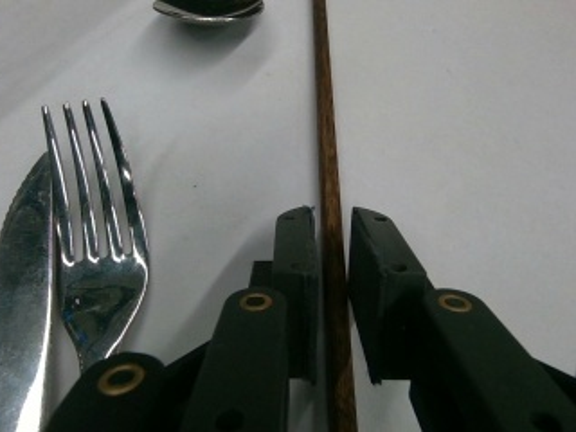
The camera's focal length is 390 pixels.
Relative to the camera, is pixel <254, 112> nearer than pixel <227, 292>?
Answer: Nope.
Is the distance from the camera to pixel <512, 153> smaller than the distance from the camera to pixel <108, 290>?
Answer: Nope.
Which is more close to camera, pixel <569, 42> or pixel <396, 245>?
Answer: Going with pixel <396, 245>.
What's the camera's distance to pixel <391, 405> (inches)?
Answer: Looks like 3.8 in.
